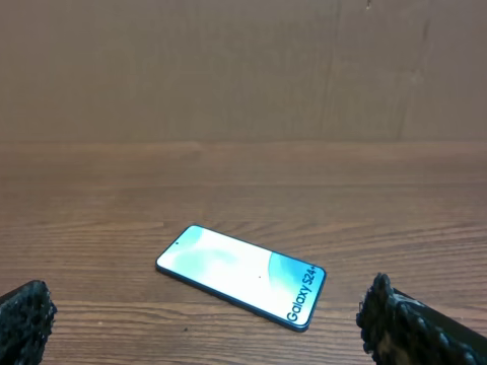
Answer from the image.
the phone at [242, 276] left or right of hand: right
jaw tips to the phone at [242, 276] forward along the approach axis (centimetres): 17
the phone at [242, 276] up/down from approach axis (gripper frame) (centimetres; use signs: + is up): -15
